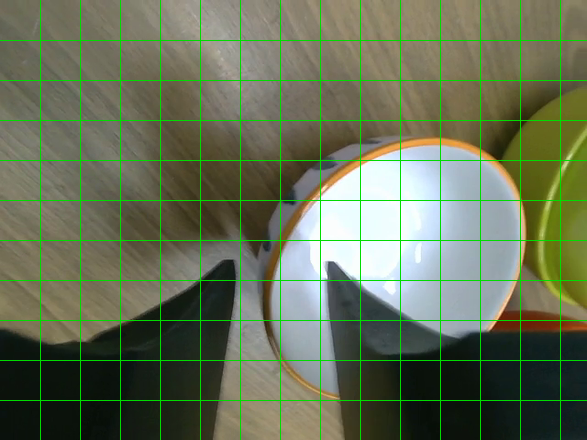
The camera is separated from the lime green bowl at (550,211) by fourteen centimetres.
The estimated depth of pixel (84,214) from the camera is fourteen centimetres.
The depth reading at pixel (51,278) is fifteen centimetres.
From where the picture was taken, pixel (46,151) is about thirteen centimetres away.
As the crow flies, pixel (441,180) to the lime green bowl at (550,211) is five centimetres.
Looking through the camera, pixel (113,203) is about fourteen centimetres away.
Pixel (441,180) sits fourteen centimetres from the camera.
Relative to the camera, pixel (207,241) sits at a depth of sixteen centimetres.
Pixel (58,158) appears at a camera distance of thirteen centimetres.
